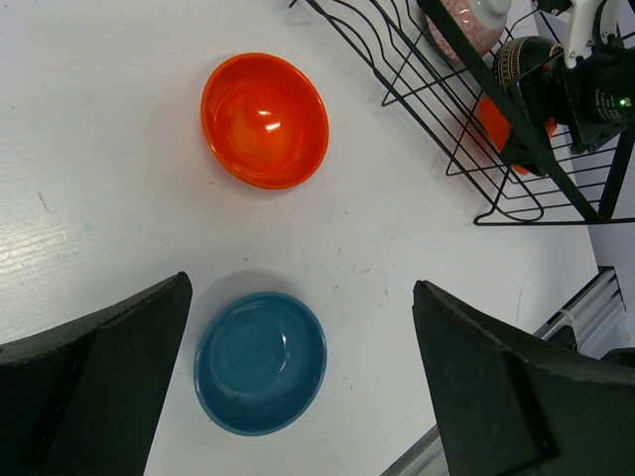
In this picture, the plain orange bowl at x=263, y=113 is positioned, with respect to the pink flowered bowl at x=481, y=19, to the left.
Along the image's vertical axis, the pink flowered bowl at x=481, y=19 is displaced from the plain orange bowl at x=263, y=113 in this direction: up.
